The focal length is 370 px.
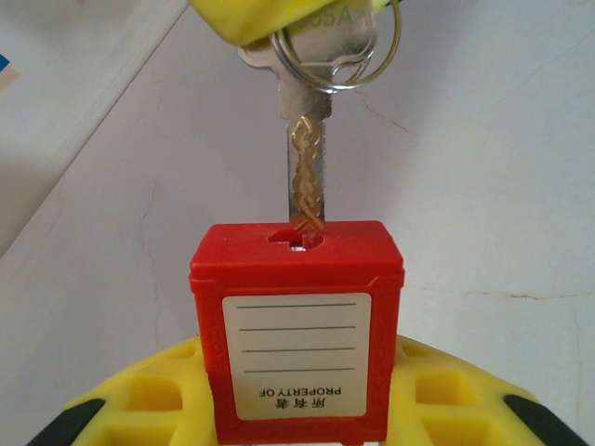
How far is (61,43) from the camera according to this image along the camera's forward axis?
1.656 feet

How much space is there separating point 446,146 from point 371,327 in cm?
24.5

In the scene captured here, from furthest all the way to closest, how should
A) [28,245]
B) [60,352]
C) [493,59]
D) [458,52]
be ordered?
[28,245] → [60,352] → [458,52] → [493,59]

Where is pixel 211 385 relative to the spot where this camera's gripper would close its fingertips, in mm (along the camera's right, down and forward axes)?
(-19, -3, -22)

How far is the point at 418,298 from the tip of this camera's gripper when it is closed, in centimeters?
15.6

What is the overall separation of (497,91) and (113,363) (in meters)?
0.385

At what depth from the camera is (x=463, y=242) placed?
0.235 meters

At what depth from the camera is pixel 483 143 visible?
263 mm

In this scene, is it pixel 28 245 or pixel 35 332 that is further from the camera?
pixel 28 245

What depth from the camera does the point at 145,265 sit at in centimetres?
35.5

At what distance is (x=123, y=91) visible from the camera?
58.4cm

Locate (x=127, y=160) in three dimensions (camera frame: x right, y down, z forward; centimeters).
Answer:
(-22.0, -8.0, 47.0)

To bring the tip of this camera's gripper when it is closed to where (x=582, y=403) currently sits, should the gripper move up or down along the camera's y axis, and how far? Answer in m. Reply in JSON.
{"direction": "down", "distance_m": 0.052}

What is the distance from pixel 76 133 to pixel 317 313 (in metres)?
0.599

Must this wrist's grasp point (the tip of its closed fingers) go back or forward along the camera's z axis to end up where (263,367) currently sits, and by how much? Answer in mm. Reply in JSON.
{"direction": "back", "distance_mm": 22}

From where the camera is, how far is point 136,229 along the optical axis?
39.1cm

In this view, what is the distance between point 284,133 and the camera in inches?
14.30

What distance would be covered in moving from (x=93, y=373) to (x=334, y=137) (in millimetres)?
298

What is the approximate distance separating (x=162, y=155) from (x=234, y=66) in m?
0.150

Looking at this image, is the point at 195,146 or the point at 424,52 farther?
the point at 195,146

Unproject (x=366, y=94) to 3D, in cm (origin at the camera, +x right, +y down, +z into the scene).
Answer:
(6.4, -12.0, 34.0)

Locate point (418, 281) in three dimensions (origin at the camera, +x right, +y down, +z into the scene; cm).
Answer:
(7.8, 3.8, 23.5)

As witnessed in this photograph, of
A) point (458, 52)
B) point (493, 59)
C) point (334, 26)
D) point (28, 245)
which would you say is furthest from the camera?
point (28, 245)

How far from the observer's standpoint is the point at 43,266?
0.432 metres

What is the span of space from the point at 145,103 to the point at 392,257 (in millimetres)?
550

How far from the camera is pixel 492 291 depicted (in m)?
0.214

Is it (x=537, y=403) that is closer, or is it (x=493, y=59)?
(x=537, y=403)
